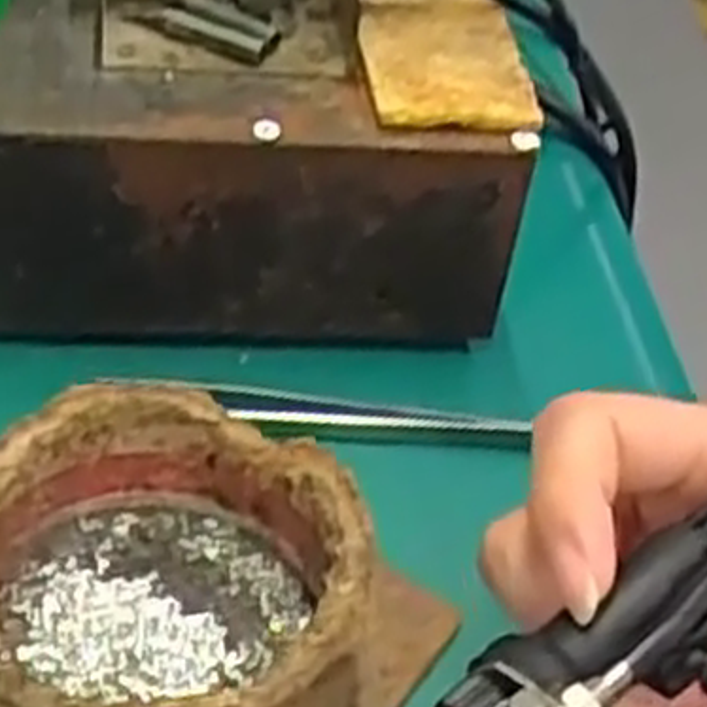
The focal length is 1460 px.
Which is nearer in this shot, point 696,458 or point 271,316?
point 696,458

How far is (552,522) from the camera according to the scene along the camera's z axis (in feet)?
0.85

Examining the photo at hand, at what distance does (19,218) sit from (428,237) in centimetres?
10.1

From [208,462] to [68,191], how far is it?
7.4 cm

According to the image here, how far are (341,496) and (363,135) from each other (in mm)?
94

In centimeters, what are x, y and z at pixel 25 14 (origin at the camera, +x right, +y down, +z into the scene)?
(-8.4, -8.6, 36.6)

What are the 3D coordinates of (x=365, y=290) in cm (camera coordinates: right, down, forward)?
(0.3, -1.6, 37.8)

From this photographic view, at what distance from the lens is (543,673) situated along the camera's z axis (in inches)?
9.53

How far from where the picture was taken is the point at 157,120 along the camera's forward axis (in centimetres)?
34.0

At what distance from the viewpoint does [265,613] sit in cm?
32.6

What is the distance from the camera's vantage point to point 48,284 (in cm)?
36.7

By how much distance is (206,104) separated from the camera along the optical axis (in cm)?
34.7

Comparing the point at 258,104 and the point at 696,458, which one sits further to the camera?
the point at 258,104

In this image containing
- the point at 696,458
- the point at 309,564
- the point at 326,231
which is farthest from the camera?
the point at 326,231

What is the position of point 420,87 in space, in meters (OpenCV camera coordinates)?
(0.017, -0.065, 0.356)

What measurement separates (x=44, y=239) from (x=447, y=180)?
0.10 metres

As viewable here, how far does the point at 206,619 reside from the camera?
319 millimetres

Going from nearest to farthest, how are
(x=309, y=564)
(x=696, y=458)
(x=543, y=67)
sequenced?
(x=696, y=458), (x=309, y=564), (x=543, y=67)

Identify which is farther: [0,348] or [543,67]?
[543,67]

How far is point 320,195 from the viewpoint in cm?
35.6

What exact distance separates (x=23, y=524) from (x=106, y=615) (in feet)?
0.09

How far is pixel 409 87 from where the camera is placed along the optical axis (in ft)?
1.16
